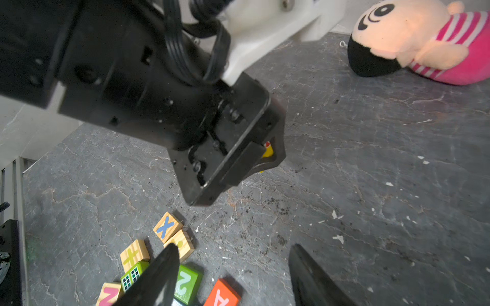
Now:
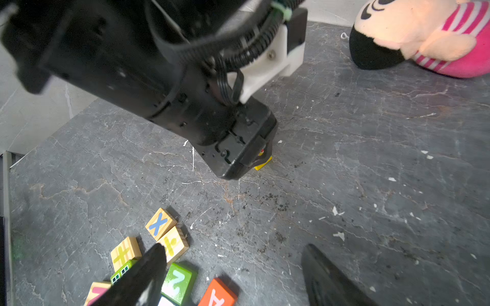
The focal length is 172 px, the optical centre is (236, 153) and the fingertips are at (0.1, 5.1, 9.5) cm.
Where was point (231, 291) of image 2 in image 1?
[235, 291]
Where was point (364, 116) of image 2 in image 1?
[362, 122]
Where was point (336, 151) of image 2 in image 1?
[335, 156]
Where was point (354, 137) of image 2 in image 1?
[353, 143]
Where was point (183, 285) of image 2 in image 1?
[189, 286]
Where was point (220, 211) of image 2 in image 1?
[224, 215]
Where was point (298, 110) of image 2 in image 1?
[298, 116]
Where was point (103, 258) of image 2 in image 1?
[113, 260]
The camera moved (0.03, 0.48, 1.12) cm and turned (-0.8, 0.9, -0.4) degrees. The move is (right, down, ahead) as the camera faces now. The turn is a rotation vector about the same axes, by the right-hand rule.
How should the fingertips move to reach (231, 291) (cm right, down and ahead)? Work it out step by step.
Match in image 1: (235, 291)
Lens distortion: small
Corrected for the turn = (235, 291) rotated by (0.8, -0.9, 0.4) degrees = (231, 287)
Parallax in y = 287 - 291 = -4 px, too small to triangulate
Depth by eye ~ 18.3 cm
Right of the camera ~ -0.4 cm
Down from the camera ~ 13.8 cm
From the fingertips = (right, down, depth) - fingertips = (-0.4, 13.8, 18.3) - (0.1, 5.1, 9.5) = (-0.5, 8.7, 8.8) cm
Between the fingers? no
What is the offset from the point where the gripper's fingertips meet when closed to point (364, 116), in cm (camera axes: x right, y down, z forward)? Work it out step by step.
Match in image 1: (362, 122)
Lens distortion: small
Corrected for the turn = (362, 122) rotated by (0.8, -0.9, 0.4) degrees = (358, 121)
Parallax in x = 358 - 364 = -6 px, too small to triangulate
Depth by eye ~ 24.7 cm
Right of the camera ~ 18.6 cm
Down from the camera ~ -4.9 cm
From the fingertips = (right, down, depth) - fingertips = (18.6, -4.9, 24.7) - (0.1, 5.1, 9.5) = (18.5, -10.0, 15.2) cm
Between the fingers? no
